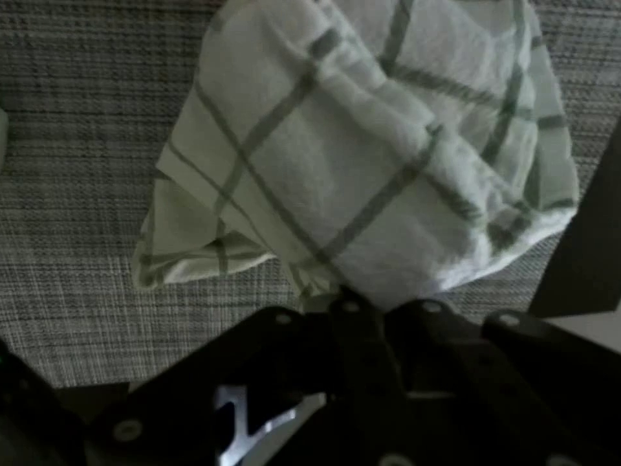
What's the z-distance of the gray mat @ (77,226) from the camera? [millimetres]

230 mm

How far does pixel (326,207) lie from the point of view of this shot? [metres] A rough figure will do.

0.13 m

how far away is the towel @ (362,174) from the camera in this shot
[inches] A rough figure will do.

5 in

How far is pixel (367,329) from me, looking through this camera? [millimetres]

116 mm

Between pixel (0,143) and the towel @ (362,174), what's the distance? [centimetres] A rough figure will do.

16 cm

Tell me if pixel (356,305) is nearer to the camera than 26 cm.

yes

